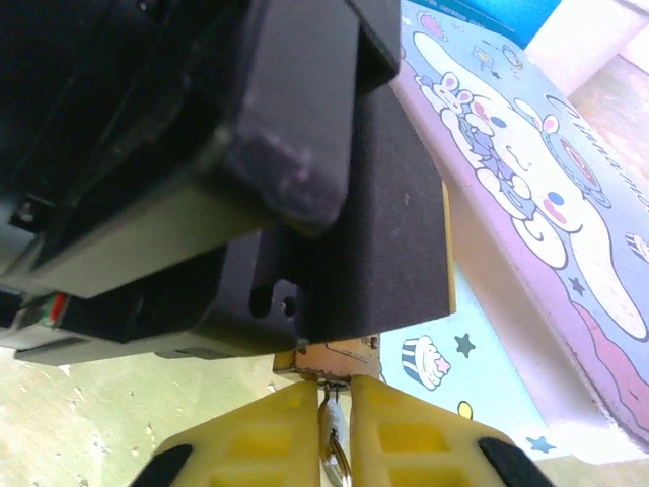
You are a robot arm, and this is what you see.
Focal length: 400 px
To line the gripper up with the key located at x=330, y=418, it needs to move 0.1 centimeters left.
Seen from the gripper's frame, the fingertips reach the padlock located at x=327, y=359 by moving 0.2 centimeters left, 1.1 centimeters up and 0.1 centimeters forward.
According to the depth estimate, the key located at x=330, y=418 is 8.6 centimeters from the camera.
